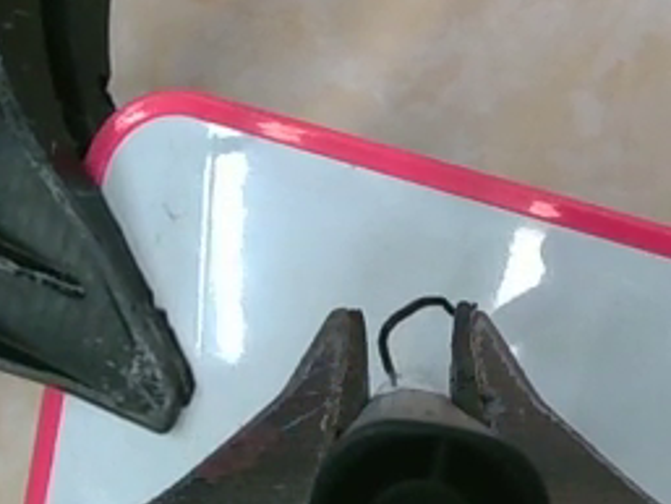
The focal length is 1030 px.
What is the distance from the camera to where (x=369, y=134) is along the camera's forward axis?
473 mm

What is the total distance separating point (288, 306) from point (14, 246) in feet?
0.22

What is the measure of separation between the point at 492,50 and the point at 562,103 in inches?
1.80

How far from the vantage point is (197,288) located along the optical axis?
0.24 meters

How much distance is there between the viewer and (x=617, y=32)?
0.45m

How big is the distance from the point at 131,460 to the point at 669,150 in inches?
10.54

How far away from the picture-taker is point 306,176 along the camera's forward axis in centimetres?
22.4

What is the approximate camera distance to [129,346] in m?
0.24

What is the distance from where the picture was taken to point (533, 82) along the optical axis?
17.80 inches

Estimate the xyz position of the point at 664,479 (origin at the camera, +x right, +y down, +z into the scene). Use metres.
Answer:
(0.068, 0.047, 0.209)

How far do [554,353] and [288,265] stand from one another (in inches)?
2.41

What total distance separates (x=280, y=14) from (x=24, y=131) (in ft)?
0.99

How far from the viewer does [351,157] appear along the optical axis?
0.716ft

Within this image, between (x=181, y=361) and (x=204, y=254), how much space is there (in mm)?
25

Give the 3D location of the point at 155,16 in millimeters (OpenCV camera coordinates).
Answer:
(-92, -122, 538)

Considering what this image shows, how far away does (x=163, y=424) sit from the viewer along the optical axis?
0.786 ft

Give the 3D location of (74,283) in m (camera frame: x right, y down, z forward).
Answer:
(-0.058, 0.007, 0.239)

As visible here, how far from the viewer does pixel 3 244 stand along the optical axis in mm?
243
